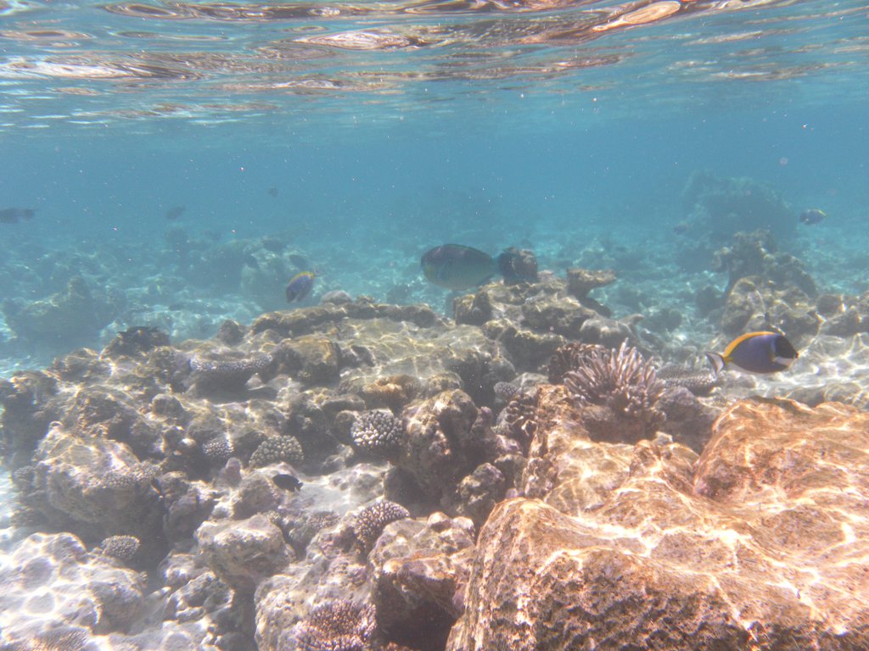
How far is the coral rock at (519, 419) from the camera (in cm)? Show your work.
Opposite edges: (525, 392), (523, 447)
True size: about 11.4 cm
Size in pixels = sqrt((525 - 523)^2 + (447 - 392)^2) = 55 px
Focal length: about 880 px
Distance = focal length * true size / size in pixels = 880 * 11.4 / 55 = 182.4 cm
